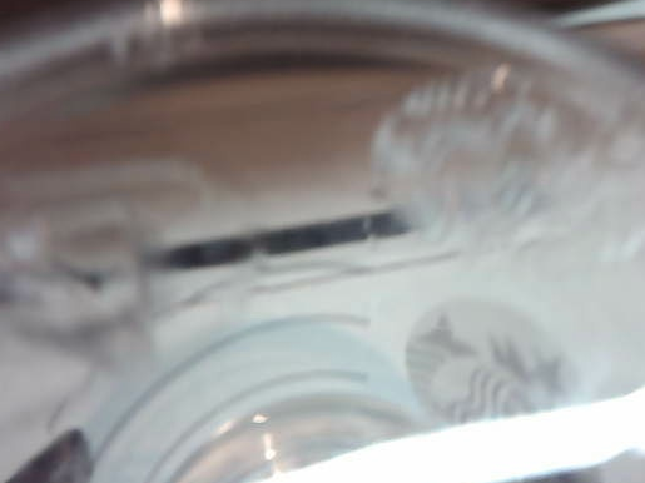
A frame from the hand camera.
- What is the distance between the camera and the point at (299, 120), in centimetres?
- 29.5 centimetres
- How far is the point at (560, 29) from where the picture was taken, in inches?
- 12.9 inches
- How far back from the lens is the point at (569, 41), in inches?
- 12.5 inches
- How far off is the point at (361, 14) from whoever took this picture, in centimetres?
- 30.2 centimetres
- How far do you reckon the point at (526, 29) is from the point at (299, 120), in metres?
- 0.145 metres
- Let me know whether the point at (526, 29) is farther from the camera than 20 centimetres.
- Yes
